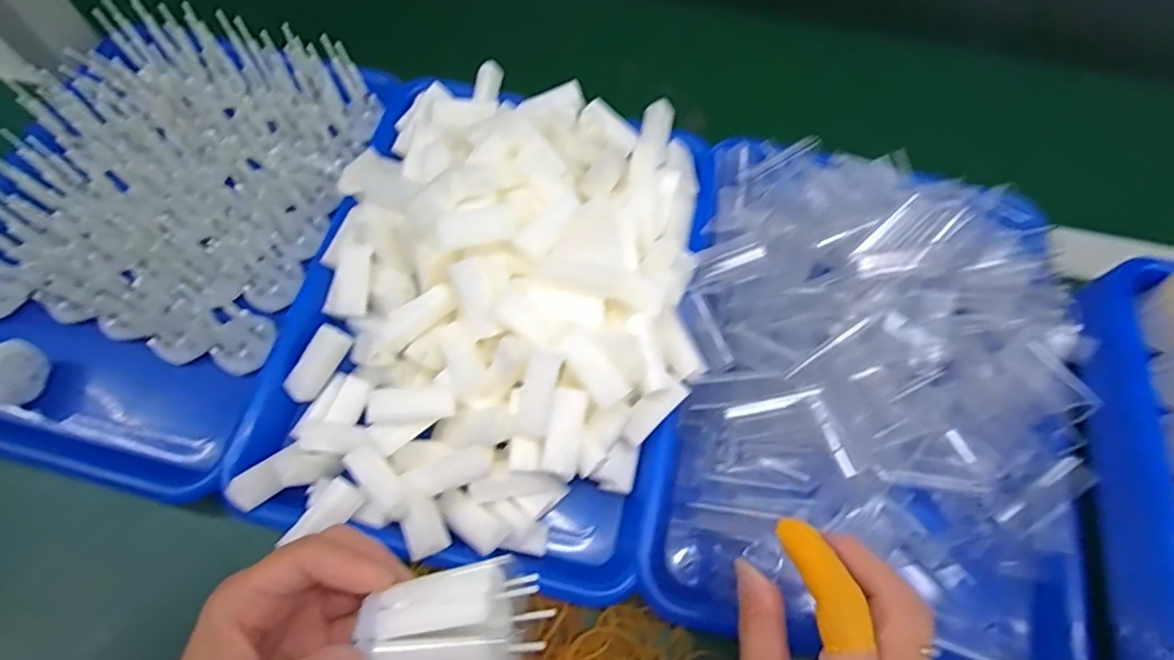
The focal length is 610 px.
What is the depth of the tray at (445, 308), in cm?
37.6
